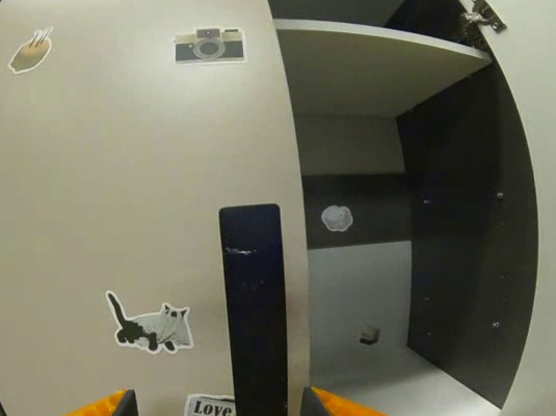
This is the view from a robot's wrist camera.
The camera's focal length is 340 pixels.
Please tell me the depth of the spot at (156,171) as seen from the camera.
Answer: About 7.4 inches
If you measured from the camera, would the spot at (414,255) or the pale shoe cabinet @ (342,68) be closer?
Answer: The pale shoe cabinet @ (342,68)
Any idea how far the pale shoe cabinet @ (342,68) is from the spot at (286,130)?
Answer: About 8.1 inches
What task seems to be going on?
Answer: The gripper seems to be opening or closing a cabinet door.
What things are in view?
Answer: Cabinet, door, shelf, stickers, dark strip, hinge, orange gripper tips
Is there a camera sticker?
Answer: Yes, there is.
